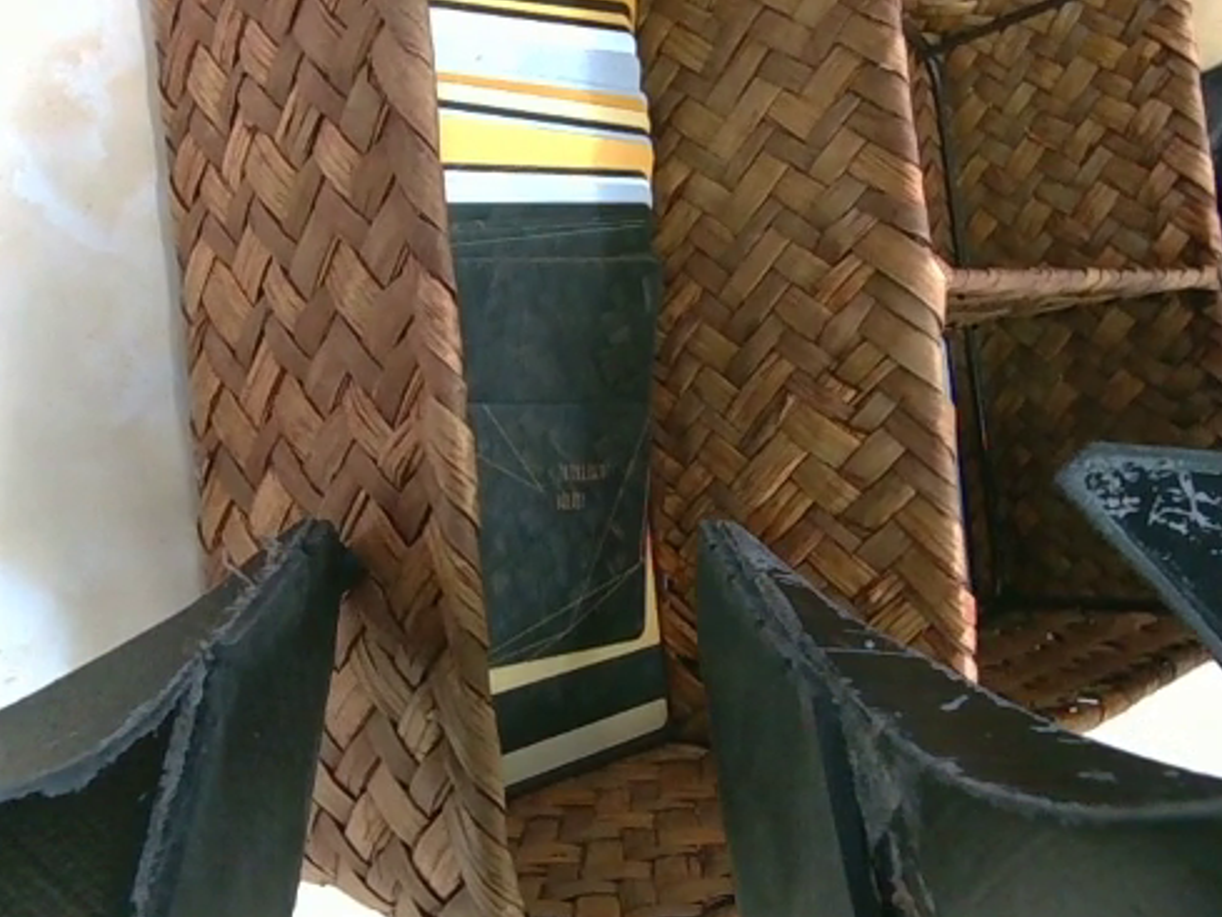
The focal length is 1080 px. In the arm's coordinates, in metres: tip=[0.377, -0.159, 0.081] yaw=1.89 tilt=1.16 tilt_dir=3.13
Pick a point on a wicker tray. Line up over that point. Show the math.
Wicker tray: at (853, 28)
Spot straight below the gripper: (302, 563)
Offset right in the picture ≈ 0.073 m
Offset up in the picture ≈ 0.101 m
Picture right, in the arm's axes = (cos(yaw), sin(yaw)) = (cos(1.89), sin(1.89)) = (-0.314, 0.949)
Picture up, in the arm's axes = (-sin(yaw), cos(yaw)) = (-0.949, -0.314)
Move = offset right × picture right + offset up × picture up = 0.073 × (-0.314, 0.949) + 0.101 × (-0.949, -0.314) = (-0.119, 0.038) m
Goal = tip + move = (0.377, -0.159) + (-0.119, 0.038) = (0.258, -0.121) m
Length of the move = √((-0.119)² + 0.038²) = 0.125 m
Lined up before moving (within 0.02 m)? 0.125 ≥ 0.02, so no
